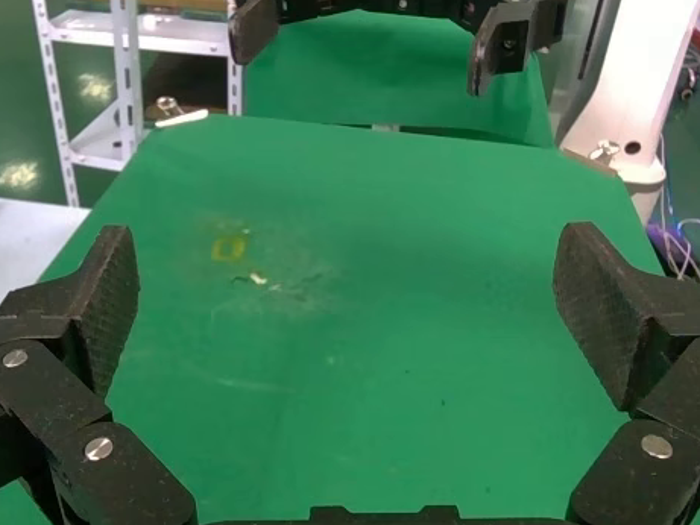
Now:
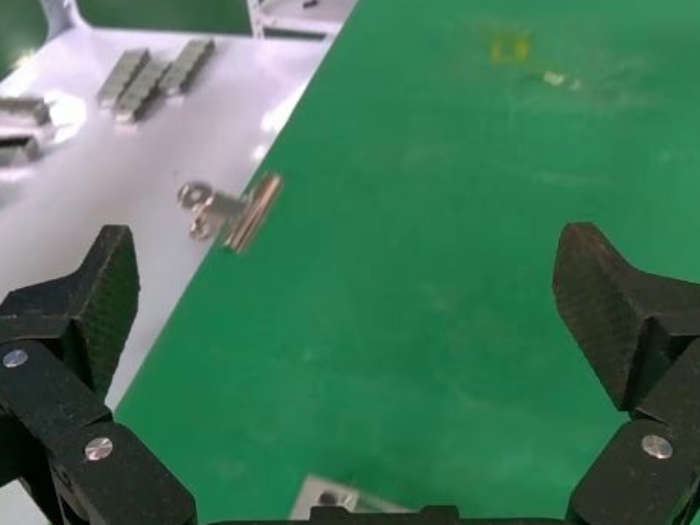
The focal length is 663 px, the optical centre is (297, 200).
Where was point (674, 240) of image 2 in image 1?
[317, 445]
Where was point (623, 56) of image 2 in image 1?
[320, 260]
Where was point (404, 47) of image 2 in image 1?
[138, 241]
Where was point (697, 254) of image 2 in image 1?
[332, 458]
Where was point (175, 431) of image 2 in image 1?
out of view
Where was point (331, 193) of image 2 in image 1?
hidden
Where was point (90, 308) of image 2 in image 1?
on the gripper
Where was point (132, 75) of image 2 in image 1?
out of view
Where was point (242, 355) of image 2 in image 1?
out of view
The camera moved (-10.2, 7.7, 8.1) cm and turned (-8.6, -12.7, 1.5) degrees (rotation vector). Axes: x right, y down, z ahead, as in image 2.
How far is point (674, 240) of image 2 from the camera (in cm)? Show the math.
Match in image 1: (317, 445)
Lens distortion: small
Without the rotation = (317, 445) rotated by (8.6, 12.7, -1.5) degrees = (469, 340)
Disparity in x = 469 - 674 = -205 px
Pixels from centre = 469 - 297 = 172 px
Depth = (focal length · move right - pixels from centre · move ahead) / disparity = (663 · (-10.2) - 172 · 8.1) / (-205) = (-6762.6 - 1393.2) / (-205) = -8155.8 / (-205) = 39.8 cm
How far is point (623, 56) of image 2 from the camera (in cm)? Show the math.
Match in image 1: (320, 260)
Lens distortion: small
Without the rotation = (320, 260) rotated by (8.6, 12.7, -1.5) degrees = (471, 158)
Disparity in x = 471 - 623 = -152 px
Pixels from centre = 471 - 297 = 174 px
Depth = (focal length · move right - pixels from centre · move ahead) / disparity = (663 · (-10.2) - 174 · 8.1) / (-152) = (-6762.6 - 1409.4) / (-152) = -8172 / (-152) = 53.8 cm
